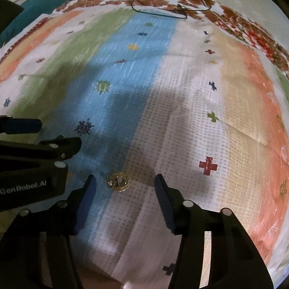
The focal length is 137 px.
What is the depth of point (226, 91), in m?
0.153
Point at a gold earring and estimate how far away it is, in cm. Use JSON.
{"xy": [119, 182], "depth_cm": 12.7}
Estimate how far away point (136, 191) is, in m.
0.123
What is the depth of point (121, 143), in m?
0.139
